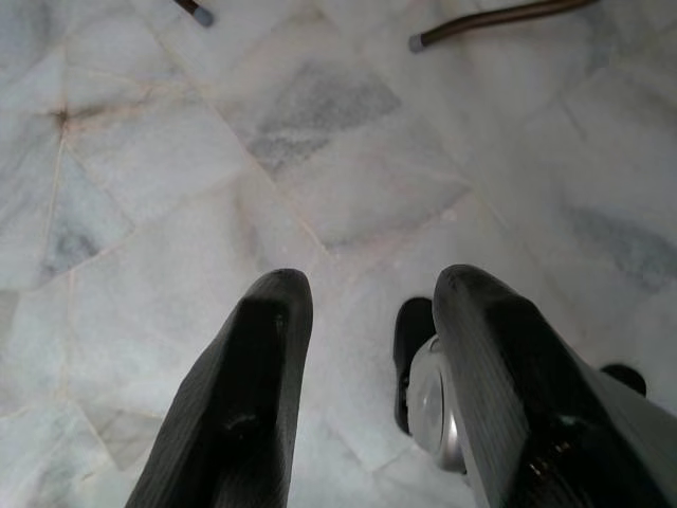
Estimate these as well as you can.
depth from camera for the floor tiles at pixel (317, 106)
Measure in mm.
Approximately 742 mm.
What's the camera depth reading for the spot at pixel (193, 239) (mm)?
Roughly 727 mm from the viewpoint.
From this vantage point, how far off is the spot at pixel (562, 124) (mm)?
I'd estimate 725 mm.
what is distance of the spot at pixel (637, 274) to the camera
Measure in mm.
Approximately 659 mm.
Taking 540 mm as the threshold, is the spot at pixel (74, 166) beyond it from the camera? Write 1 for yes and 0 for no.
1
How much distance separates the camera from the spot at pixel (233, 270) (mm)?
711 mm or so.
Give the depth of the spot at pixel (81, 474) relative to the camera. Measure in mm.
About 690 mm.
